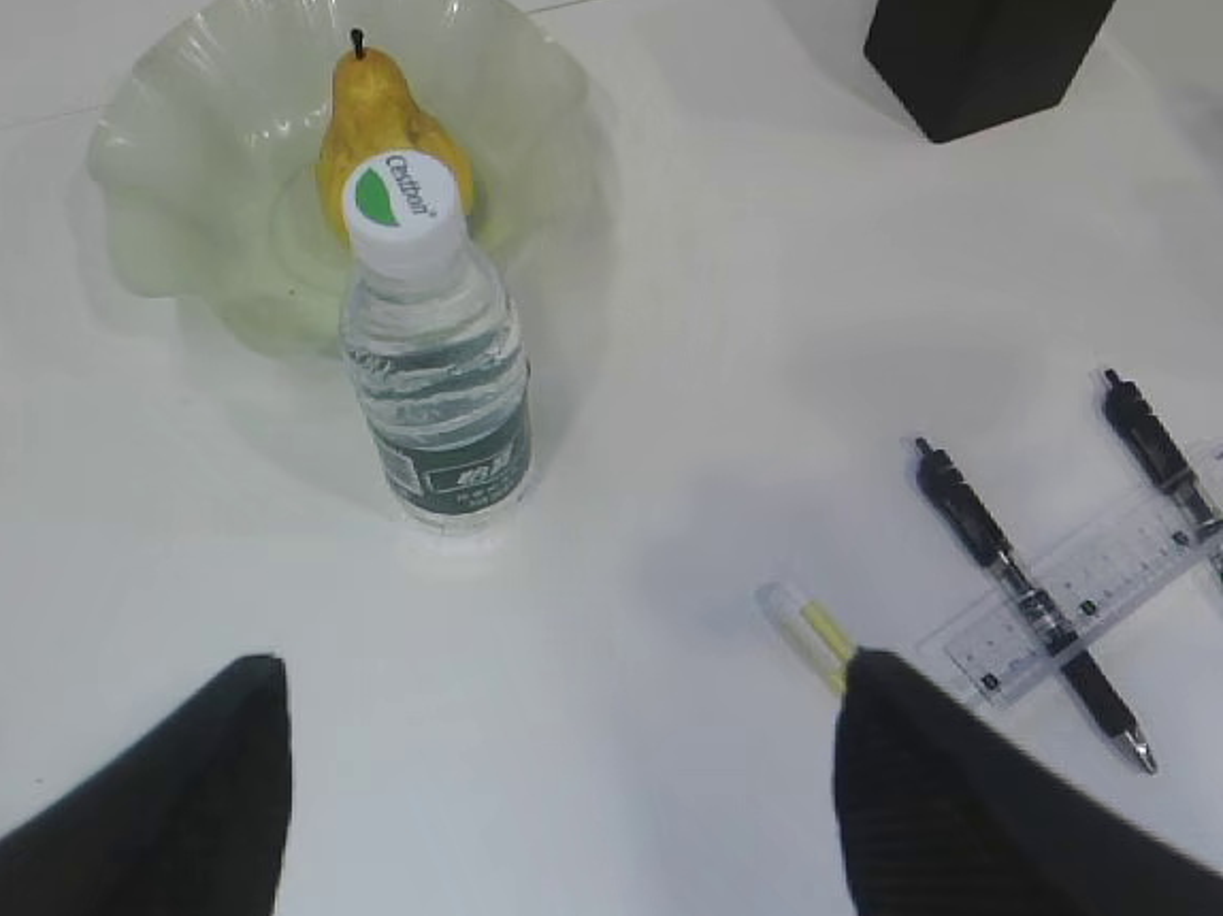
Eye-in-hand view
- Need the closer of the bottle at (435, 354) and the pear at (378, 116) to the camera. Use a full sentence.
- Weighing the bottle at (435, 354) against the pear at (378, 116) for camera distance, the nearer is the bottle.
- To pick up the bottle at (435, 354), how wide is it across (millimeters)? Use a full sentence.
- For the bottle at (435, 354), the width is 55 millimeters.
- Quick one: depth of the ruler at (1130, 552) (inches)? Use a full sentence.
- The distance from the camera to the ruler at (1130, 552) is 16.1 inches.
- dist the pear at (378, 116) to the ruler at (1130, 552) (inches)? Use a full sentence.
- The pear at (378, 116) and the ruler at (1130, 552) sit about 13.5 inches from each other.
